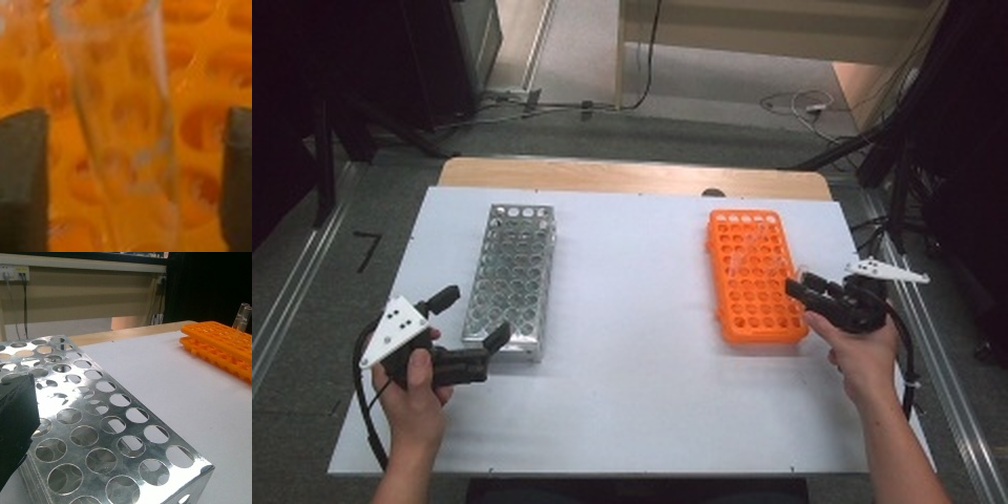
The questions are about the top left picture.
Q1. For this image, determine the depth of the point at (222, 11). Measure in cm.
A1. 17.5 centimeters

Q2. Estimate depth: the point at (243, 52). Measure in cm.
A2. 16.4 centimeters

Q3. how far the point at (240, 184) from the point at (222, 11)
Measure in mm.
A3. 95 millimeters

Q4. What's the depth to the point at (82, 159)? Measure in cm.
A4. 14.6 centimeters

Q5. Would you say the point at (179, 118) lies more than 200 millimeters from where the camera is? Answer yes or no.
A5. no

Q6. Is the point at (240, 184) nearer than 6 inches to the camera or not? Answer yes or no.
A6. yes

